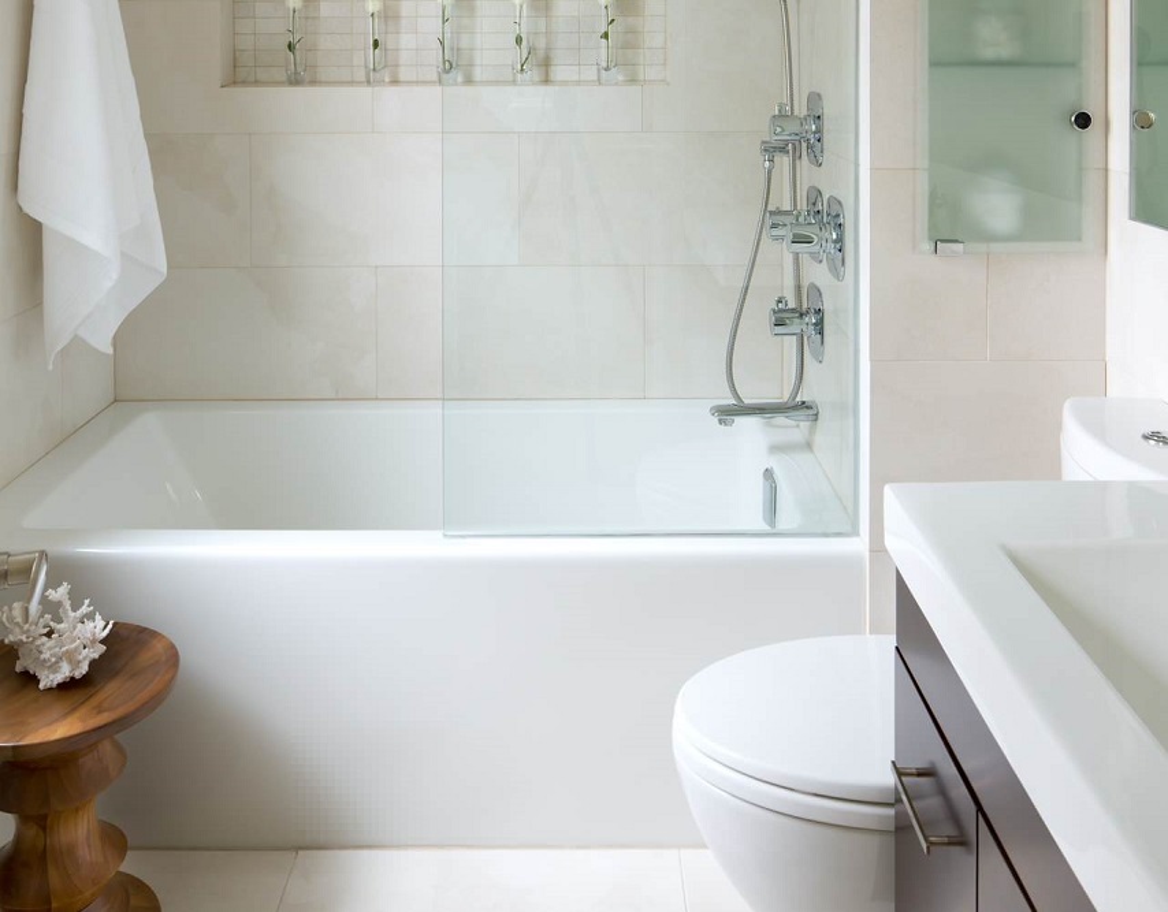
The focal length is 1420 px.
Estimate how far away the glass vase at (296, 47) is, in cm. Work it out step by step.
Opposite edges: (293, 0), (295, 84)
Physical size ≈ 19.6 cm
Apparent size = √((295 − 293)² + (84 − 0)²) = 84 px
Depth = focal length × physical size / apparent size = 1420 × 19.6 / 84 = 331.3 cm
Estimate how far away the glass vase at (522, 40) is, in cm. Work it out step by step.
Opposite edges: (522, 0), (523, 79)
Physical size ≈ 14.1 cm
Apparent size = √((523 − 522)² + (79 − 0)²) = 79 px
Depth = focal length × physical size / apparent size = 1420 × 14.1 / 79 = 253.4 cm
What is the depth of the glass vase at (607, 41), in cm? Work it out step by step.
Opposite edges: (609, 0), (609, 84)
Physical size ≈ 14.7 cm
Apparent size = 84 − 0 = 84 px
Depth = focal length × physical size / apparent size = 1420 × 14.7 / 84 = 248.5 cm
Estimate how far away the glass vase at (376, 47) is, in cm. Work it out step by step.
Opposite edges: (375, 0), (377, 82)
Physical size ≈ 18.8 cm
Apparent size = √((377 − 375)² + (82 − 0)²) = 82 px
Depth = focal length × physical size / apparent size = 1420 × 18.8 / 82 = 325.6 cm
